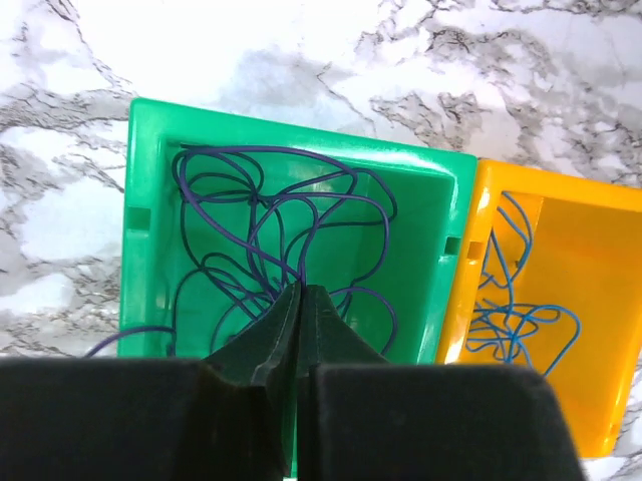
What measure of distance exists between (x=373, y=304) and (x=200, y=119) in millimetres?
121

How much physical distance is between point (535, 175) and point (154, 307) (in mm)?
149

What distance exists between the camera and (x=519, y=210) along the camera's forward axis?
232 millimetres

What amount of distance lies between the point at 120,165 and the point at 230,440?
6.86 inches

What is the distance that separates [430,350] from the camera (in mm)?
159

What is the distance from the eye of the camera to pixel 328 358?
0.080 m

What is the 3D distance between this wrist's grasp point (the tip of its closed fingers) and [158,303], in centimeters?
5.4

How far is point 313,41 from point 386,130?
0.059 m

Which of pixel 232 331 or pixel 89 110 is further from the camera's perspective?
pixel 232 331

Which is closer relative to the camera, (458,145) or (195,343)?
(195,343)

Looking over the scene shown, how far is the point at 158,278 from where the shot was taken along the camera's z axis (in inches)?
5.41

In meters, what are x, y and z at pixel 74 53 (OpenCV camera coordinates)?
(-0.109, -0.084, 0.171)

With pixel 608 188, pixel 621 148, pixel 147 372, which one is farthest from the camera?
pixel 621 148

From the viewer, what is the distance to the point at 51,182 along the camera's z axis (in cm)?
17.9

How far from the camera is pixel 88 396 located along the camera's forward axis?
0.031m

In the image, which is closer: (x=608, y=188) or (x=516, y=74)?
(x=608, y=188)

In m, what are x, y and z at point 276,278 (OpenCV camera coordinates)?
(-0.025, 0.018, 0.211)

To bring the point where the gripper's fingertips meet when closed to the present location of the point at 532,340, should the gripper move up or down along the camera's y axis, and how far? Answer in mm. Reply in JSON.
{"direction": "down", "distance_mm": 38}

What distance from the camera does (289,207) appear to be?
0.676 ft

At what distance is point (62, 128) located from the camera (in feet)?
0.576

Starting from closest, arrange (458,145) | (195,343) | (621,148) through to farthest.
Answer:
(195,343)
(458,145)
(621,148)

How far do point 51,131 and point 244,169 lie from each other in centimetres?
8.7

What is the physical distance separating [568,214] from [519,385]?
22.8cm

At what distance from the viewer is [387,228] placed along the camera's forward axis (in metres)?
0.179

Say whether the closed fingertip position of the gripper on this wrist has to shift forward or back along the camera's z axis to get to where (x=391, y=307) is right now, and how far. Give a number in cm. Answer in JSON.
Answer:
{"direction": "forward", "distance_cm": 2.7}

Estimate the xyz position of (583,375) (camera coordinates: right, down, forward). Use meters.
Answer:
(0.137, 0.069, 0.205)

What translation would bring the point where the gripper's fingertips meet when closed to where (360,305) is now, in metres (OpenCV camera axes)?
(0.026, 0.013, 0.062)
